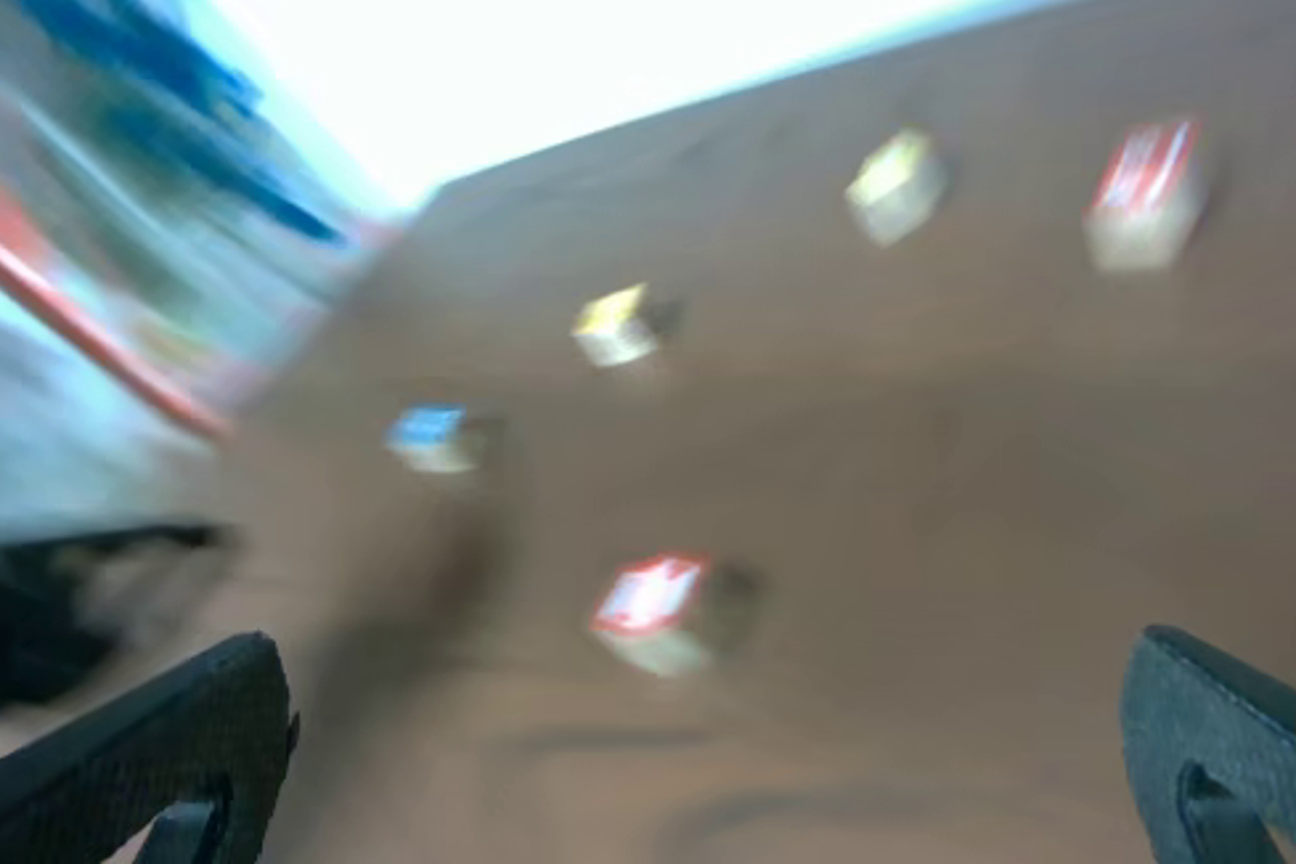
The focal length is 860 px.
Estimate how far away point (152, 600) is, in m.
0.352
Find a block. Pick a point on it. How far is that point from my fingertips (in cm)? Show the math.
Where the fingertips would meet: at (690, 699), depth ≈ 9.5 cm
Block: at (897, 189), depth ≈ 45.1 cm
Ahead = object depth − fingertip depth = 45.1 − 9.5 = 35.6 cm
Right of the fingertips ≈ 10.8 cm
Down from the fingertips ≈ -13.6 cm
Distance = √(ahead² + right² + down²) = √(35.6² + 10.8² + (-13.6)²) = 39.6 cm
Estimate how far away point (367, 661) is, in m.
0.458
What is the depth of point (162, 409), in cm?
107.5
